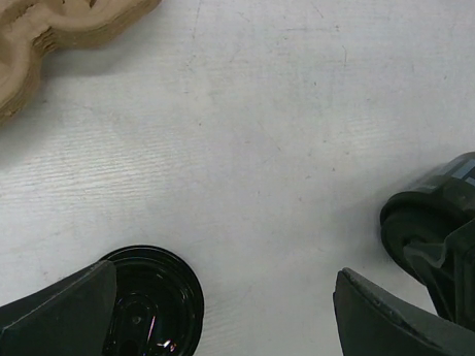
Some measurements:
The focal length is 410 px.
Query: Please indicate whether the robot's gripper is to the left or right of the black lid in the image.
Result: right
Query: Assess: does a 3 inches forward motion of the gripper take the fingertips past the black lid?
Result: yes
